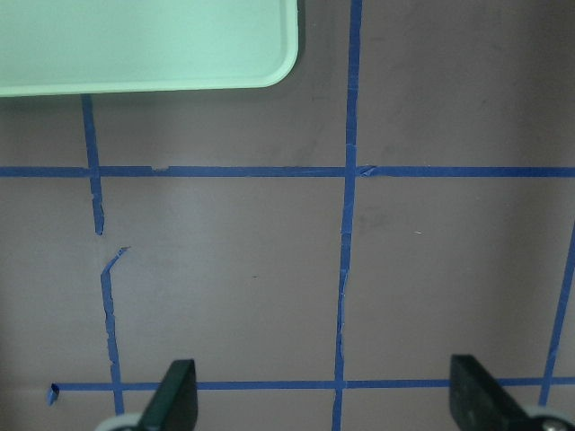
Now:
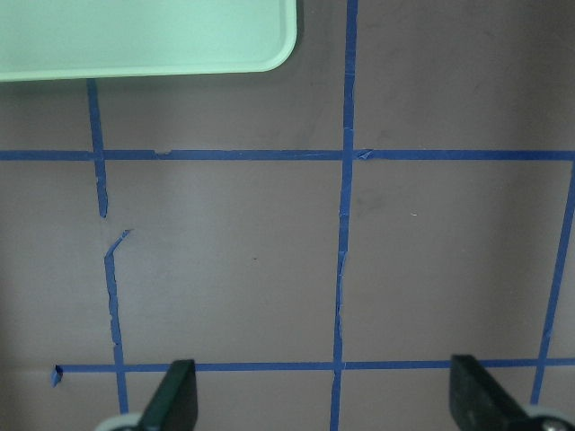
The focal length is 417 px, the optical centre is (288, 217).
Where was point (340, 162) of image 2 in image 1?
[343, 178]
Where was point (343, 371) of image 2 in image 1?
[344, 390]
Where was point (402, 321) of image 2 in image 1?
[405, 339]
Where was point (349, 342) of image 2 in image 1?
[351, 361]
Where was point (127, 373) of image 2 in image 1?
[124, 392]
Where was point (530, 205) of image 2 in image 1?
[537, 222]
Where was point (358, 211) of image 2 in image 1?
[361, 228]
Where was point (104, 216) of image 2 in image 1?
[100, 234]
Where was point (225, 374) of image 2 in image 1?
[225, 393]
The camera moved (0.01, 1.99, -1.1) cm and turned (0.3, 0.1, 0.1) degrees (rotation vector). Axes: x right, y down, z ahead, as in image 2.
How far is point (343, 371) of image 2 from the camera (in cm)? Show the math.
Match in image 1: (344, 390)
Lens distortion: small
Corrected for the turn = (344, 390) rotated by (-0.3, -0.1, -0.1) degrees = (344, 392)
Disparity in y = 392 - 371 = 21 px
Pixels from centre = 392 - 217 = 175 px
Depth = (focal length · move down - pixels from centre · move ahead) / disparity = (417 · 1.99 - 175 · (-1.1)) / 21 = (829.83 - (-192.5)) / 21 = 1022.33 / 21 = 48.7 cm
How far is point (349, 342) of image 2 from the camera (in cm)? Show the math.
Match in image 1: (351, 361)
Lens distortion: small
Corrected for the turn = (351, 361) rotated by (-0.3, -0.1, -0.1) degrees = (351, 363)
Disparity in y = 363 - 342 = 21 px
Pixels from centre = 363 - 217 = 146 px
Depth = (focal length · move down - pixels from centre · move ahead) / disparity = (417 · 1.99 - 146 · (-1.1)) / 21 = (829.83 - (-160.6)) / 21 = 990.43 / 21 = 47.2 cm
